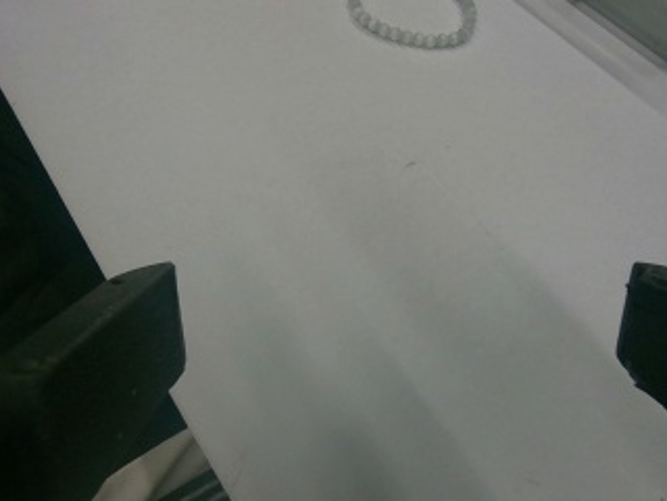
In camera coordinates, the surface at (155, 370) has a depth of 8.2 centimetres.
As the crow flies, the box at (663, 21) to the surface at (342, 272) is 19.4 centimetres.
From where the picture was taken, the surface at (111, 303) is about 7.3 centimetres away.
